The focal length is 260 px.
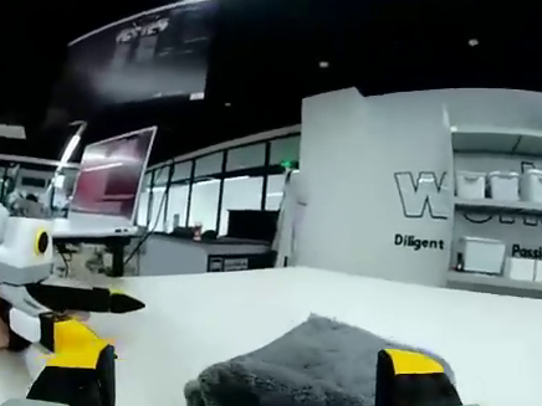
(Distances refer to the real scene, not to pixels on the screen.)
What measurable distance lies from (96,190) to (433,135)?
284.1cm

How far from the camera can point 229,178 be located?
481.9 centimetres

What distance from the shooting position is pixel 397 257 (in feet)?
7.84

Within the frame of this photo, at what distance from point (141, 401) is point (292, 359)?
135mm

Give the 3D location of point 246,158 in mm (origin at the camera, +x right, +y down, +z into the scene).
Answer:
(-418, -799, 4621)

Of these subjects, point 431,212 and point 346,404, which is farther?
point 431,212

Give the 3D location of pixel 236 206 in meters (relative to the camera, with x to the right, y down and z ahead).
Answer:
(-0.599, 0.065, 4.613)

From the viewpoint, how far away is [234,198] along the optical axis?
467.6 cm

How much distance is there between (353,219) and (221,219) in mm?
2751

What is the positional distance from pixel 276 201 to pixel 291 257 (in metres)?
1.34

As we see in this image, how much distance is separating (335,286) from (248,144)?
4.12m

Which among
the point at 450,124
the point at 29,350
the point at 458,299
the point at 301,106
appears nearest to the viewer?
the point at 29,350

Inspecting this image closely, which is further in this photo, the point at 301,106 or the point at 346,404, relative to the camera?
the point at 301,106

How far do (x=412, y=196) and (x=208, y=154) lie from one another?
403.6 centimetres

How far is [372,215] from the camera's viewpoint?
2.60 m

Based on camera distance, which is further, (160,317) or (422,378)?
(160,317)

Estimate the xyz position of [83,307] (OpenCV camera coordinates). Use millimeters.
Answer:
(-205, 112, 219)

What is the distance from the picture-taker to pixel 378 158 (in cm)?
264.4

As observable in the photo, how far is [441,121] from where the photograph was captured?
7.358 feet

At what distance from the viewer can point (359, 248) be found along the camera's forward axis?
262.8 cm

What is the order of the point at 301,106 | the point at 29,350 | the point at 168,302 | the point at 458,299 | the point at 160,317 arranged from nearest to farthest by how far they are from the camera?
the point at 29,350 → the point at 160,317 → the point at 168,302 → the point at 458,299 → the point at 301,106

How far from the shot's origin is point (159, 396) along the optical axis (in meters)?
0.17

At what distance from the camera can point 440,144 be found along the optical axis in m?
2.24
